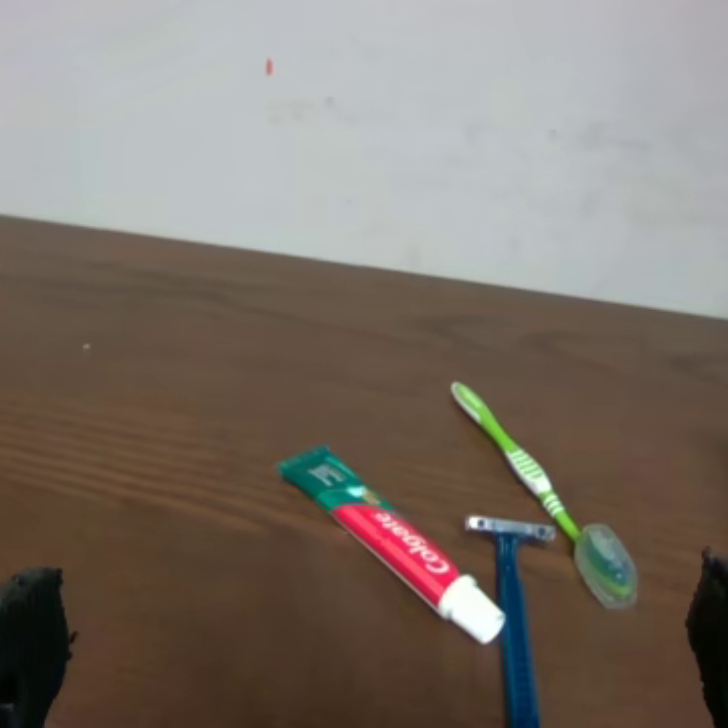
The lateral shift required before the jaws line up with the green toothbrush at (607,567) is 114 millimeters right.
The gap between the jaw tips and the toothpaste tube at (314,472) is about 260 millimeters.
The approach-axis offset between the TCP and the green toothbrush at (607,567) is 165 millimeters.
